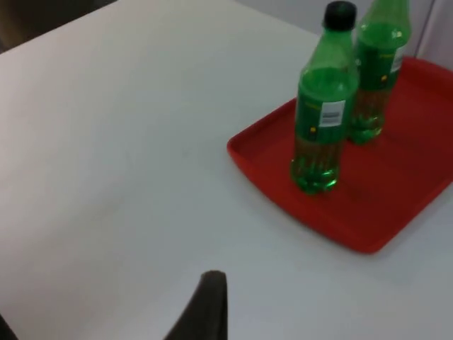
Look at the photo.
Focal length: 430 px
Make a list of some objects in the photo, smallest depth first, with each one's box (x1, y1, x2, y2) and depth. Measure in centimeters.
green plastic bottle: [290, 1, 359, 194], 44.3 cm
green plastic bottle: [349, 0, 411, 144], 49.8 cm
red tray: [228, 58, 453, 253], 56.8 cm

